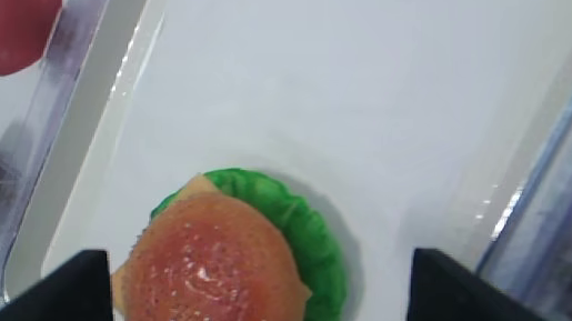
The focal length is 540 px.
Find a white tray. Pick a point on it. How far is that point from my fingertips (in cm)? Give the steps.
Where the fingertips would meet: pixel (258, 284), depth ≈ 12.2 cm
White tray: pixel (344, 62), depth ≈ 29.4 cm
Forward = object depth - fingertip depth = 29.4 - 12.2 = 17.2 cm
Right of the fingertips ≈ 4.6 cm
Down from the fingertips ≈ -8.5 cm
Distance = sqrt(forward^2 + right^2 + down^2) = sqrt(17.2^2 + 4.6^2 + (-8.5)^2) = 19.7 cm
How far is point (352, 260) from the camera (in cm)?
29.6
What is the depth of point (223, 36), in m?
0.321
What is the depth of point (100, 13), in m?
0.339
